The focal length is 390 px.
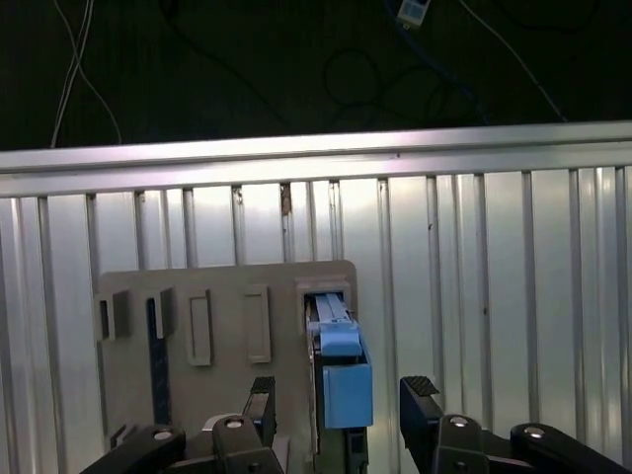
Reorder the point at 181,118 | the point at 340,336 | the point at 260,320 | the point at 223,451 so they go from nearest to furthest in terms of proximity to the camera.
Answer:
1. the point at 223,451
2. the point at 340,336
3. the point at 260,320
4. the point at 181,118

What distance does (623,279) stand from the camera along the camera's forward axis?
0.33 meters

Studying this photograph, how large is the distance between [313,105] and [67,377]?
3.127 feet

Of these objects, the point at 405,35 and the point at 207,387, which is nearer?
the point at 207,387

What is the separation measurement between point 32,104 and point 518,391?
1.35m

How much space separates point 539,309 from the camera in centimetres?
32.6

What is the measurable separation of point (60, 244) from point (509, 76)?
121.7cm

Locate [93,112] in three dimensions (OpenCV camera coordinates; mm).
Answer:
(-627, -368, 1106)

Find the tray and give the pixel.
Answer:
(228, 297)

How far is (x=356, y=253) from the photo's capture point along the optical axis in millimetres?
324

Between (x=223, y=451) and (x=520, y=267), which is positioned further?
(x=520, y=267)

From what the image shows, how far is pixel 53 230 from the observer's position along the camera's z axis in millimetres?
319

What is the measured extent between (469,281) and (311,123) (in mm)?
873

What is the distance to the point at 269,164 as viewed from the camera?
32.2 cm

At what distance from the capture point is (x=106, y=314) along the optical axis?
296 mm

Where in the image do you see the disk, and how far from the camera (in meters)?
[336, 337], 0.163 meters

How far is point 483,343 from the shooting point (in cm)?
32.7

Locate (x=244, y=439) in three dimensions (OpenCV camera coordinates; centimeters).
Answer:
(-1.8, 5.1, 9.9)

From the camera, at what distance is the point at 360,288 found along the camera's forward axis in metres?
0.33
